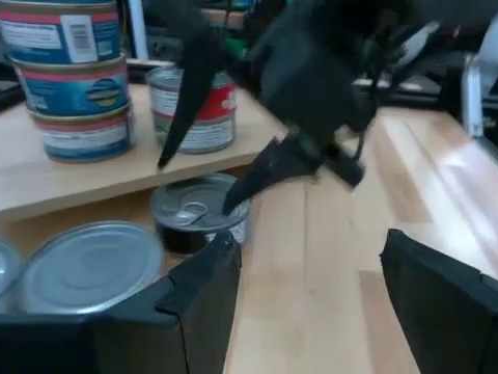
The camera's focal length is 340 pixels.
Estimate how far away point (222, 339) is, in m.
0.084
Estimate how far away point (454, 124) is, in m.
0.602
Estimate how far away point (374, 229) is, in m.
0.327
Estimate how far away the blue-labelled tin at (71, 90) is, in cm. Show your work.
Real span ≈ 4.0 cm
Edges: (70, 65), (72, 115)
Span in the image = √((72 - 70)² + (115 - 65)²) = 50 px
Distance from the camera = focal length × real span / span in the image = 340 × 4.0 / 50 = 27.2 cm
